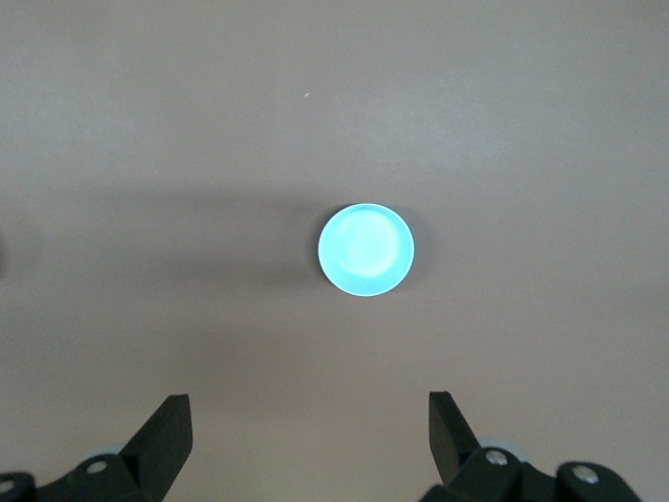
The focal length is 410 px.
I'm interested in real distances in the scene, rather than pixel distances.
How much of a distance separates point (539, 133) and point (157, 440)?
21.22 inches

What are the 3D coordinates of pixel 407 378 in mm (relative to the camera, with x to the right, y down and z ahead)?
(103, 184, 592)

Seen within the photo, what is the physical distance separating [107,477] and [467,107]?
52.1cm

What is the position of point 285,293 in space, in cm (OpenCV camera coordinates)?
(-7.2, 5.8, 57.3)

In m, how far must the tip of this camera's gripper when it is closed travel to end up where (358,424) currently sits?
0.494

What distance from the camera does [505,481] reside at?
0.311ft

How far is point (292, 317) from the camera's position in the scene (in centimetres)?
58.1

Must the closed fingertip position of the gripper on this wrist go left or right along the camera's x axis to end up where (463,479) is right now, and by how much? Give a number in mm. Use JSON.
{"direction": "right", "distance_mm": 41}

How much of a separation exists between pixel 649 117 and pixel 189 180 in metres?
0.593

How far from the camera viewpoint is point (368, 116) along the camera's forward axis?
1.691 ft

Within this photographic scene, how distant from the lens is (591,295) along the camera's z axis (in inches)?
21.69

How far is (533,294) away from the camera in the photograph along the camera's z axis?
21.85 inches

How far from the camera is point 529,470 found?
104 millimetres

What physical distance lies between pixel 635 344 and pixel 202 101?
2.223 ft

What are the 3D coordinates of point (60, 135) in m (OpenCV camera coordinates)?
(-0.373, -0.158, 0.540)

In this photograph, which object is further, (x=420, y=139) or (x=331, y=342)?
(x=331, y=342)

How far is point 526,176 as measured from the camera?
0.521 metres

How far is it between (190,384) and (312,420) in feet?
0.632

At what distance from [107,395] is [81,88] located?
449 mm

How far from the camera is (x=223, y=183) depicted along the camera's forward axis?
0.543 m

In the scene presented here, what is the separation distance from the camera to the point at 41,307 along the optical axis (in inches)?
23.50

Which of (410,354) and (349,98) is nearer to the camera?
(349,98)

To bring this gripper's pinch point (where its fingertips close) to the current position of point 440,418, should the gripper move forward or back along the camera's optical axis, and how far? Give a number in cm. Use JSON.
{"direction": "back", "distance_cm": 3.4}

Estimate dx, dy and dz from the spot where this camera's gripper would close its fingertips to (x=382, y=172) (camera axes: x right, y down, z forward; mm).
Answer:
(70, -165, 366)
